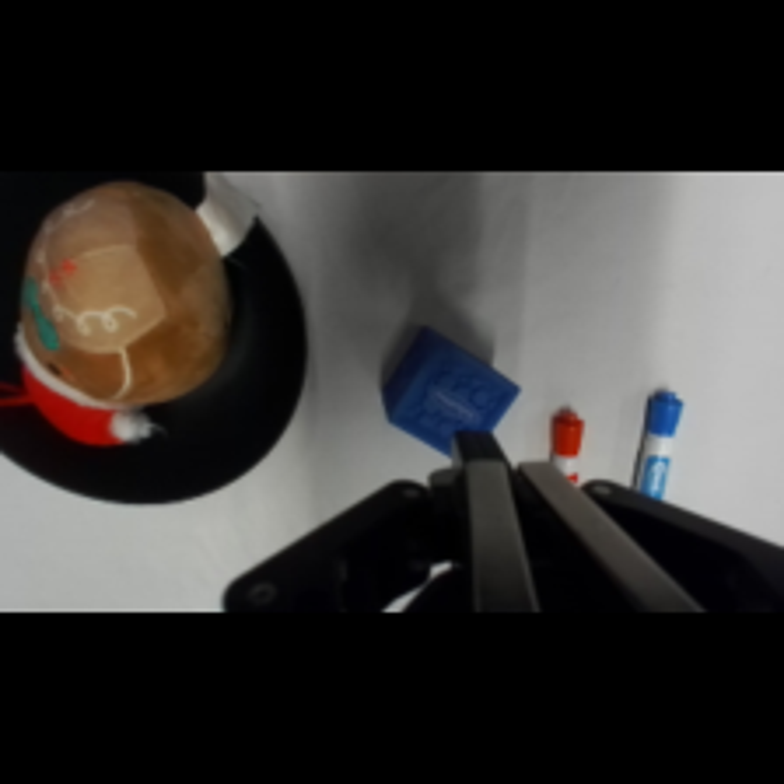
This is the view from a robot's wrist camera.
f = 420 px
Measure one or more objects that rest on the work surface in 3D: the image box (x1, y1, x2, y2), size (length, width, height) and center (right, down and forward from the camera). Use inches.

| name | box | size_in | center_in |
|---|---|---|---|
| blue box | [385, 329, 522, 455] | [2.4, 2.2, 2.1] | [1.2, 0.0, 10.4] |

